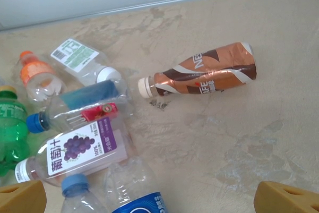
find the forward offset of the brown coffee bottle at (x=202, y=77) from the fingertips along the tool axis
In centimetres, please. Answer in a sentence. The approach-axis offset between the TCP and the brown coffee bottle at (x=202, y=77) is 20.5cm.
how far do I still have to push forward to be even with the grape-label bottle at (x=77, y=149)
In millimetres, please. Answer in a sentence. In the gripper's forward direction, the gap from the tips to the grape-label bottle at (x=77, y=149) measures 152mm.
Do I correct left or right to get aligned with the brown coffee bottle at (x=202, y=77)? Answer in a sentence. The side of the gripper that the brown coffee bottle at (x=202, y=77) is on is the right.
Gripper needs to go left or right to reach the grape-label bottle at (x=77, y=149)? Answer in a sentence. Relative to my fingers, the grape-label bottle at (x=77, y=149) is on my left.
